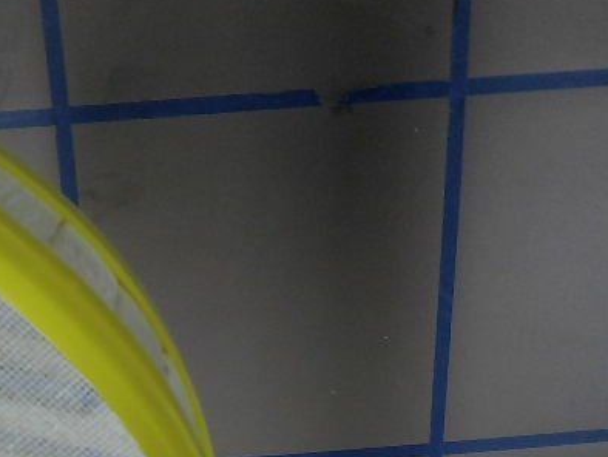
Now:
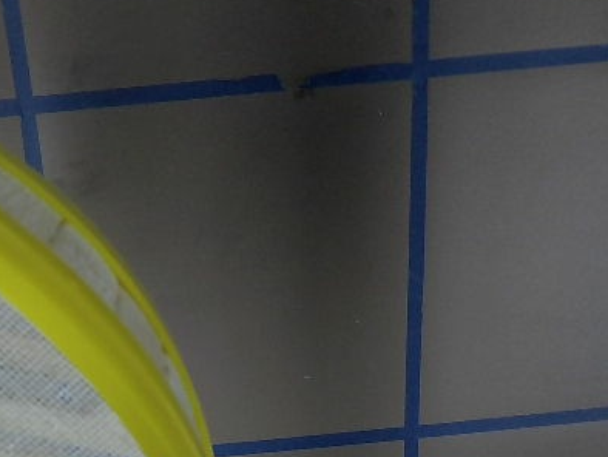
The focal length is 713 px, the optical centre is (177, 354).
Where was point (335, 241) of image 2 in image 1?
[367, 257]
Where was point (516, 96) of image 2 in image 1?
[552, 116]
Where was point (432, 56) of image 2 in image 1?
[471, 74]
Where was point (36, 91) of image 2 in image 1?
[72, 102]
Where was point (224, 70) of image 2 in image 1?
[261, 84]
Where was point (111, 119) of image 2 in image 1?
[147, 131]
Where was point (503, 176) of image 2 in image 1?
[537, 196]
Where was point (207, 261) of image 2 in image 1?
[238, 275]
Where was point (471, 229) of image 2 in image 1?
[503, 248]
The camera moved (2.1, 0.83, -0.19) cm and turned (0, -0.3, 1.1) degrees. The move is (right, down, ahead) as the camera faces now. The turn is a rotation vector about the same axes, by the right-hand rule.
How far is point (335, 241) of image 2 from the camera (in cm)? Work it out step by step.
In image 1: (367, 257)
Lens distortion: small
Without the rotation = (367, 257) rotated by (0, 0.3, -1.1) degrees = (369, 253)
Parallax in x = 369 - 335 = 34 px
Pixels from centre = 369 - 177 = 192 px
Depth = (focal length * move right - pixels from centre * move ahead) / parallax = (713 * 2.1 - 192 * (-0.19)) / 34 = (1497.3 - (-36.48)) / 34 = 1533.78 / 34 = 45.1 cm
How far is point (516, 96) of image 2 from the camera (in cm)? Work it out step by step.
In image 1: (552, 116)
Lens distortion: small
Without the rotation = (552, 116) rotated by (0, 0.3, -1.1) degrees = (552, 108)
Parallax in x = 552 - 516 = 36 px
Pixels from centre = 552 - 177 = 375 px
Depth = (focal length * move right - pixels from centre * move ahead) / parallax = (713 * 2.1 - 375 * (-0.19)) / 36 = (1497.3 - (-71.25)) / 36 = 1568.55 / 36 = 43.6 cm
